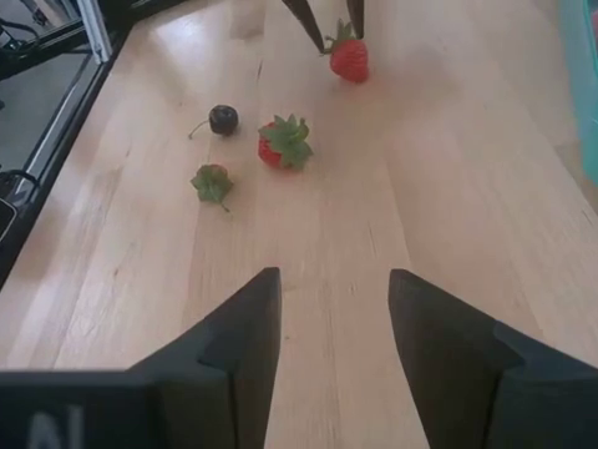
Point (212,86): less than 8.7 in from camera? Yes or no?
No

Give the depth of point (351,205) relative to the camera.
Around 10.0 in.

Depth difference? point (464,71) vs. point (361,301).
3.1 in behind.

closest to cam between point (274,225) and point (26,271)?
Point (274,225) is closer.

Estimate, in the real 3D scene, the distance from point (274,225) to point (464,71).
Approximately 7.0 in.

How far away from the viewer does point (113,328) sit?
Depth: 10.3 in.

How distant is point (26,271) from point (351,205)?
roughly 10.9 in

